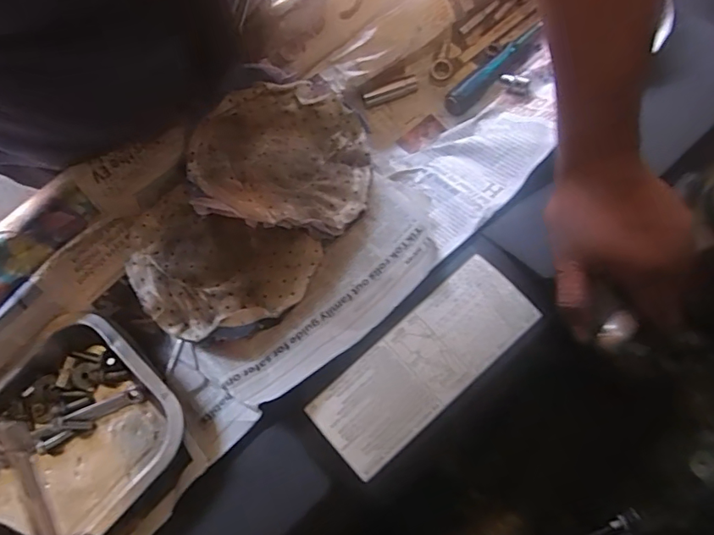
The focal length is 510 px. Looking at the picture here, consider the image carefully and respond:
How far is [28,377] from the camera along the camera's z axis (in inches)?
19.32

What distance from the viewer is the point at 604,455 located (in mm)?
574

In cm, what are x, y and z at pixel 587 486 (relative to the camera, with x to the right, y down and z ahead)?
(25.8, 24.6, 56.8)

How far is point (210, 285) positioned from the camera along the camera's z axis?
46.3 centimetres

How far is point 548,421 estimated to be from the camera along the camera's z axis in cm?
61.5

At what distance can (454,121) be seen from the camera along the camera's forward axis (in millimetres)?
565

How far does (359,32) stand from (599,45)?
261mm

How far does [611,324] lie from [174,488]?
0.38 metres

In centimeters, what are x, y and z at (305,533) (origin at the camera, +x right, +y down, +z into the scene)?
(-5.1, 26.3, 49.4)

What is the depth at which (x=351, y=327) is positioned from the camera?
457 millimetres

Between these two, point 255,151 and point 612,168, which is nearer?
point 612,168

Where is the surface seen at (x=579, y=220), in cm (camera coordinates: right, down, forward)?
(16.9, -3.6, 38.9)

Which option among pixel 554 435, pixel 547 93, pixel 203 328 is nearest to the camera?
pixel 203 328

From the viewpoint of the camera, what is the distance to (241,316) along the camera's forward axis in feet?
1.49

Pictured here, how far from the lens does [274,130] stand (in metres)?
0.51

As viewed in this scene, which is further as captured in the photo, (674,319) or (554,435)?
(554,435)

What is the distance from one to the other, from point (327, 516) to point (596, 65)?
456mm

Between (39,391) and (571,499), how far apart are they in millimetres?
567

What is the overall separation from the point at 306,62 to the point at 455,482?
481mm

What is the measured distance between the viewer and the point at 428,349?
1.457 ft

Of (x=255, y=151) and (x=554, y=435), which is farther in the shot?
(x=554, y=435)

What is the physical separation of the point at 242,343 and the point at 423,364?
0.16 meters

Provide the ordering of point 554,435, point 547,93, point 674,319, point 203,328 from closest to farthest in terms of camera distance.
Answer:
point 674,319 < point 203,328 < point 547,93 < point 554,435
